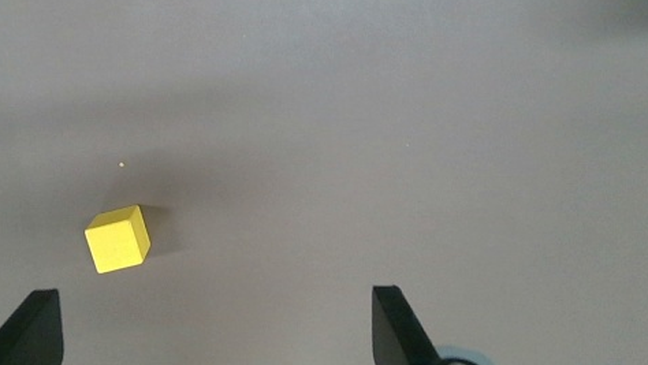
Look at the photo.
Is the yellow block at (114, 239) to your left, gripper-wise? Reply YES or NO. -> YES
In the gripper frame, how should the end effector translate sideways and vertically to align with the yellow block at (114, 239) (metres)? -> 0.124 m left and 0.118 m down.
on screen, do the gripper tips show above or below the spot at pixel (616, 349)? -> Above.
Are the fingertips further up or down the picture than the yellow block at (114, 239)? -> Down.
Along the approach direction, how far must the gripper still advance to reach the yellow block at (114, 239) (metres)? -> About 0.356 m.
